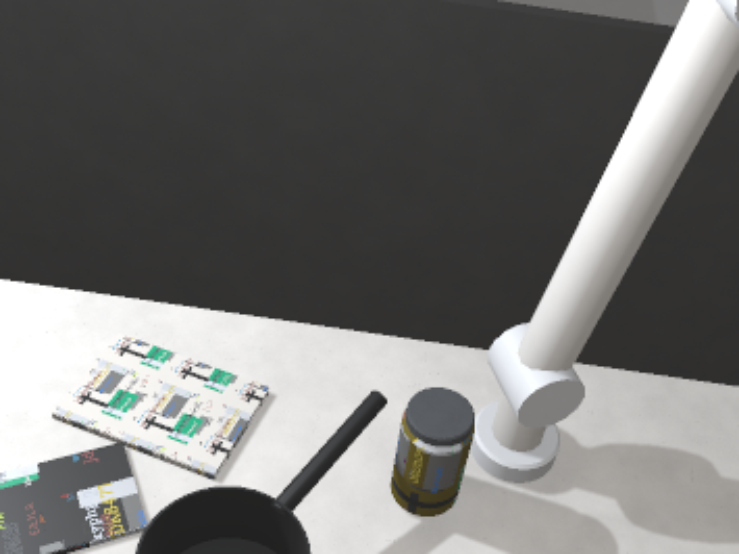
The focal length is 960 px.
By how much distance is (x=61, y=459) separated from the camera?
3.575 ft

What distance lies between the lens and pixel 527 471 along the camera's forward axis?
1.110 metres

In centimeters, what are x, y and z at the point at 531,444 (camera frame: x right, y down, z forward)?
(19.1, 19.8, 111.4)

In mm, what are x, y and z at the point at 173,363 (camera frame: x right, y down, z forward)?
(-245, 110, 1208)

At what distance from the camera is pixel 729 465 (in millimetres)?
1175

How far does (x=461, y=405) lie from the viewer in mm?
1021

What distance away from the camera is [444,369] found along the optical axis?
4.114 feet

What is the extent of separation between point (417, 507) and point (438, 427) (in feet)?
0.410

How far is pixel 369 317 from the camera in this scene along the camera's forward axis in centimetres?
145.4

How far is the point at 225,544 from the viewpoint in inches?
40.59

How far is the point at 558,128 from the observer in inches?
47.10

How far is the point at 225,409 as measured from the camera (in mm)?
1161

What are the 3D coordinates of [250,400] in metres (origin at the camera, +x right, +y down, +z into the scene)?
(-0.145, 0.153, 1.173)
